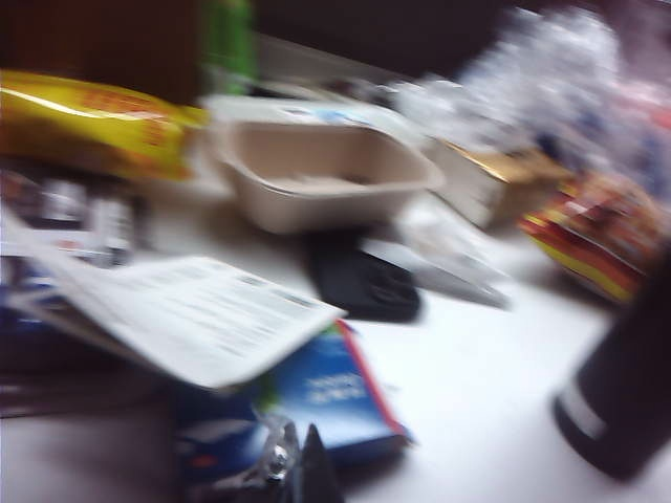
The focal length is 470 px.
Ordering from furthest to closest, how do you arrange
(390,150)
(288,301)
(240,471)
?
(390,150)
(288,301)
(240,471)

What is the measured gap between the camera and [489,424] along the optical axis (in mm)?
284

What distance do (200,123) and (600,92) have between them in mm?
376

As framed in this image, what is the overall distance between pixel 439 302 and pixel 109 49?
31.4 cm

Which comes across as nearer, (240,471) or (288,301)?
(240,471)

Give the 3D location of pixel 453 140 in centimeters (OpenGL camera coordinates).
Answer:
(11.5, 11.8, -50.1)

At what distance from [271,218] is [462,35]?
0.49 metres

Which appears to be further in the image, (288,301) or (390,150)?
(390,150)

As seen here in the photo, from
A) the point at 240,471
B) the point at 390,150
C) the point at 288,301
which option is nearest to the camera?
the point at 240,471

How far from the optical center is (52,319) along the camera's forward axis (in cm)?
20.7

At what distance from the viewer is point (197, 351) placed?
189 millimetres

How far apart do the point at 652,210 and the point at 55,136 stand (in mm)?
468

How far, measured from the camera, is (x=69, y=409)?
21.7cm

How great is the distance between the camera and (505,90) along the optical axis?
49.4 centimetres

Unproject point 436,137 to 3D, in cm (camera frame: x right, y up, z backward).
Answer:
(9.8, 12.2, -50.3)

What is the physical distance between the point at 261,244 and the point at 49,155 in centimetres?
14.6

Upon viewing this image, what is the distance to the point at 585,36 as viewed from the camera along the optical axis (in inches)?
18.89

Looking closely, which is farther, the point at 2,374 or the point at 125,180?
the point at 125,180

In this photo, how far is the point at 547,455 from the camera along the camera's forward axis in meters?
0.28

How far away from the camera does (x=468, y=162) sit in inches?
18.88

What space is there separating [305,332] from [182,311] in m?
0.06

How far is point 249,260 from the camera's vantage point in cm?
33.9

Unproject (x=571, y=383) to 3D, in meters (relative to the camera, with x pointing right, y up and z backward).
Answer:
(0.140, -0.080, -0.296)
